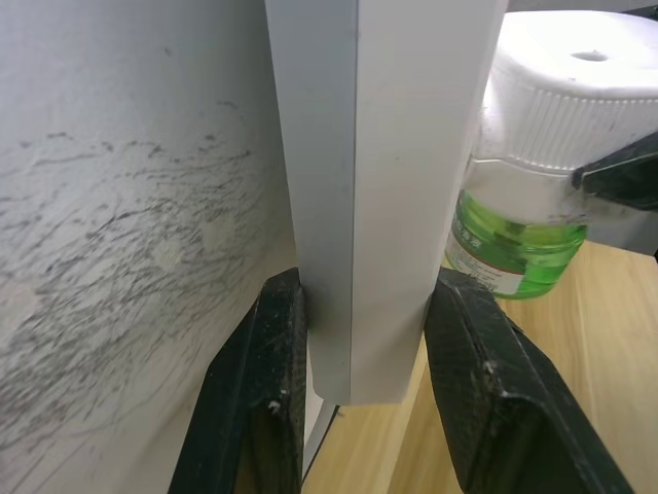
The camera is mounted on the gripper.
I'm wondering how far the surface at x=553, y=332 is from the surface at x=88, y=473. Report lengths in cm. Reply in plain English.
The distance of the surface at x=88, y=473 from the surface at x=553, y=332 is about 36.3 cm.

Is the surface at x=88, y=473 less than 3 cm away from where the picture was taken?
No

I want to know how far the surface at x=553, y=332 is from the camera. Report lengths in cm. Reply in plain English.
The surface at x=553, y=332 lies at roughly 34.5 cm from the camera.

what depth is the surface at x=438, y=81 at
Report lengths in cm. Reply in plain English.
As far as I can tell, the surface at x=438, y=81 is 5.7 cm from the camera.

